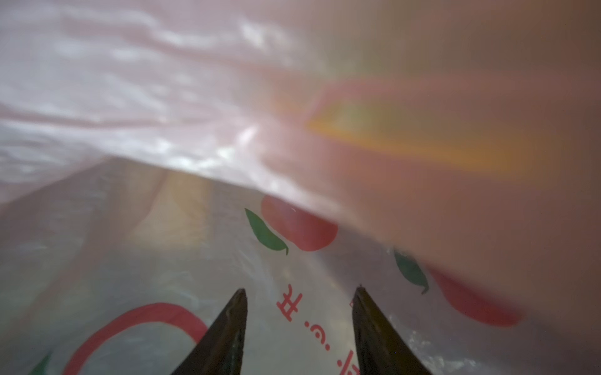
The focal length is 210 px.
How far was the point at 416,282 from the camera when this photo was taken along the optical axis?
13.1 cm

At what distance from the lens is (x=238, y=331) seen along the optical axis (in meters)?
0.081

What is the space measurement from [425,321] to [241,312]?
0.111 metres

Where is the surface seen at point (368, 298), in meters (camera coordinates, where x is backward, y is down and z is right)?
(-0.084, 0.043, 0.029)

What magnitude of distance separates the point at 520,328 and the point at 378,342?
0.102 meters

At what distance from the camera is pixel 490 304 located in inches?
4.50

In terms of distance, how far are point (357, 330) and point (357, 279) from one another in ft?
0.199

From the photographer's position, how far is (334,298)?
150mm

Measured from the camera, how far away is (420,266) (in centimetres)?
13.1

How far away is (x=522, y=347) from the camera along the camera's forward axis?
4.21 inches

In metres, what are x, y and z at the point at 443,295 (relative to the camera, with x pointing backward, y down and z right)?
(-0.124, 0.062, 0.086)

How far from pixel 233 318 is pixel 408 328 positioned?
4.37 inches

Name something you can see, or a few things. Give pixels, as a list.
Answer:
- banana (423,143)

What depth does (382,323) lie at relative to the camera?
0.072 m

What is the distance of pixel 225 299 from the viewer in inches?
6.75
